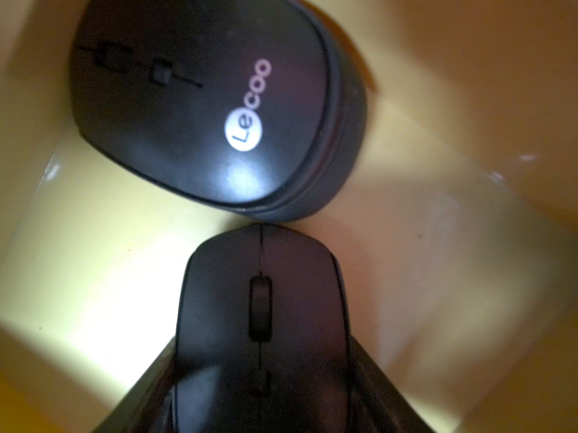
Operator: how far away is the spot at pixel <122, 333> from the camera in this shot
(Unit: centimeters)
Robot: Approximately 10.1 cm
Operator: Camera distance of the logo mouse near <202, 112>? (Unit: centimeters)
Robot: Approximately 6.2 cm
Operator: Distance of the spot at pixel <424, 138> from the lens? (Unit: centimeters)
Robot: Approximately 9.2 cm
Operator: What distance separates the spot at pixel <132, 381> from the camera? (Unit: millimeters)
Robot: Approximately 103 mm
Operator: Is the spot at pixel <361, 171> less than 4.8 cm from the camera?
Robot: No
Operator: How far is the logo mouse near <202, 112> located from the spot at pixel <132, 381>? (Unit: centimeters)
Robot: Approximately 11.4 cm
